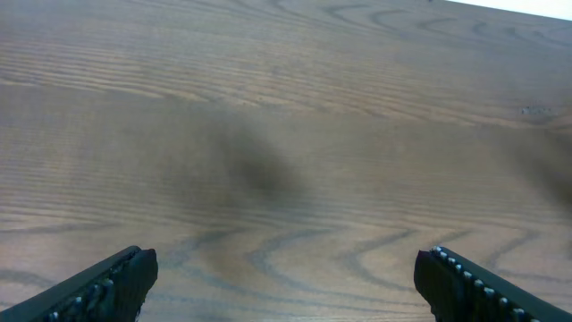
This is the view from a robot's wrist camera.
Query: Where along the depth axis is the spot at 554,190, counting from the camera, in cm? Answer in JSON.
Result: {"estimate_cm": 45.2}
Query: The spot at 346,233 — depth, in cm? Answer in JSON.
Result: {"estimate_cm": 36.3}
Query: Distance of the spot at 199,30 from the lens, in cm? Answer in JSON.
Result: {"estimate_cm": 47.7}
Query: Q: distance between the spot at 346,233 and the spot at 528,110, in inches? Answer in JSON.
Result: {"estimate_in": 17.4}
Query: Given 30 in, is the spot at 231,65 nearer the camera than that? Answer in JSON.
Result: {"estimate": true}
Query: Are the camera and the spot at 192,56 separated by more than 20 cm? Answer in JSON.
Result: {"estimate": true}
